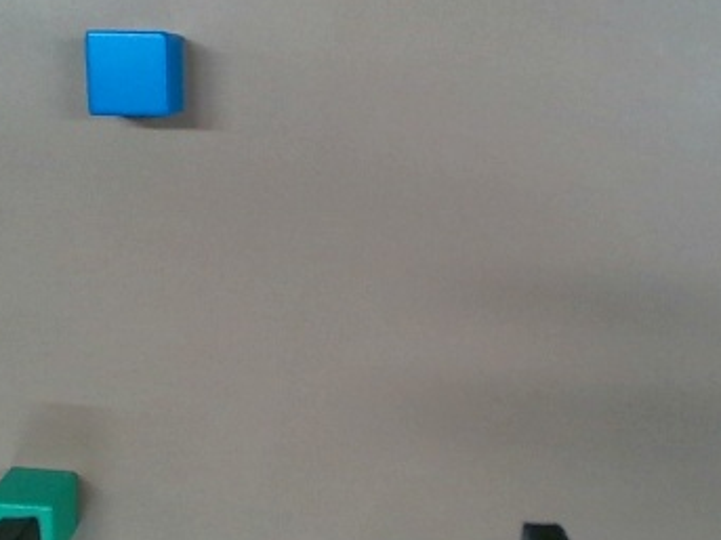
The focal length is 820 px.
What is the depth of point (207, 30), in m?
0.523
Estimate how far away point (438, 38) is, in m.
0.525
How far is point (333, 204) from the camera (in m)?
0.549
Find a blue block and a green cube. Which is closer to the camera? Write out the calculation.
Blue block: at (135, 66), depth ≈ 48.1 cm
Green cube: at (40, 494), depth ≈ 56.3 cm
Depths: 48.1 < 56.3
Closer: blue block
